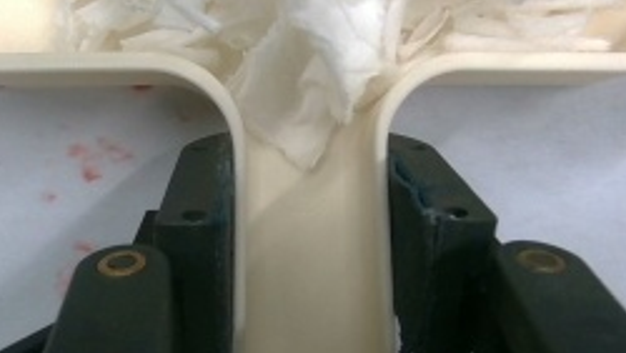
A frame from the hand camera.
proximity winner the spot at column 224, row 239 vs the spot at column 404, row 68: spot at column 224, row 239
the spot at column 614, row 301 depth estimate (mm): 65
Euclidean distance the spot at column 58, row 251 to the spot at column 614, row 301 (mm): 96
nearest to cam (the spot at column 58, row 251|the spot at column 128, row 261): spot at column 128, row 261
